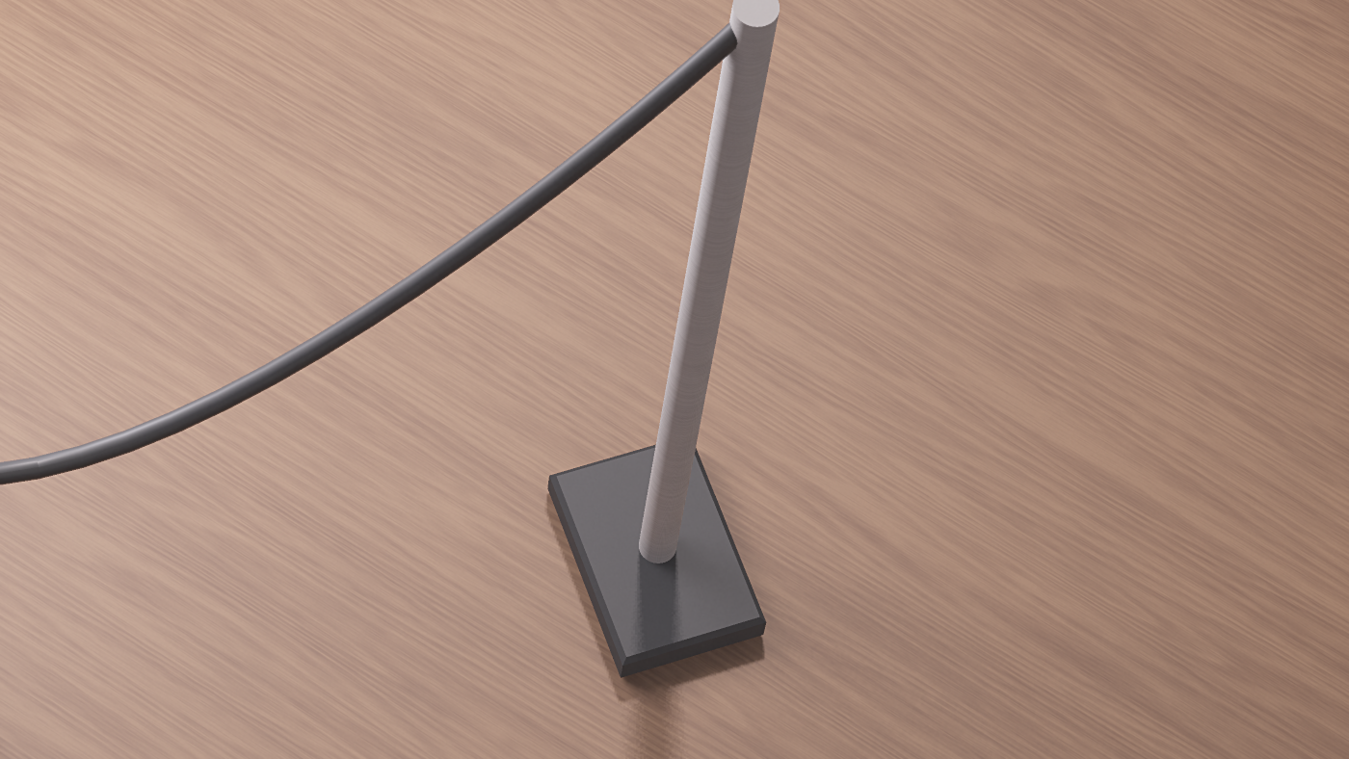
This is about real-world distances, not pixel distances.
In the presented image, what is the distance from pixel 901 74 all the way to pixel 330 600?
1.042 ft

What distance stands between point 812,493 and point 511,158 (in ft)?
0.590

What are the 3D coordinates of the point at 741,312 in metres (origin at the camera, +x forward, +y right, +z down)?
(1.739, 0.025, -0.025)

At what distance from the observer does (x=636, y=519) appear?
1.679 meters

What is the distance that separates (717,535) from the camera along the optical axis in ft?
5.508

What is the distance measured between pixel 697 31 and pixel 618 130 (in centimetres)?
42.0

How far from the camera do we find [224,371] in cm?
171.0

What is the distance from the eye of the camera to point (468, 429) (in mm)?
1707

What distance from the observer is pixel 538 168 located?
1761 mm

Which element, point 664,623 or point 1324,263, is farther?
point 1324,263

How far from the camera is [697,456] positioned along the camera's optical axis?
1.694 metres

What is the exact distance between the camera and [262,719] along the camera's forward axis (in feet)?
5.405

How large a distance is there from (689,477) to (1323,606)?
10.04 inches

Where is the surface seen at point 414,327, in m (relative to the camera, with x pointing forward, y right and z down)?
(1.725, -0.098, -0.020)

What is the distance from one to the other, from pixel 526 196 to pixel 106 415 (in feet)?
1.139

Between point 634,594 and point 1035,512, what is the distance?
0.519ft

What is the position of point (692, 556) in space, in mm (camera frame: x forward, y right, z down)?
(1674, 7, 64)

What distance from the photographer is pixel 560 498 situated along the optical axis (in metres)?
1.682

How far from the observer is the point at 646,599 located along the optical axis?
1.665 metres
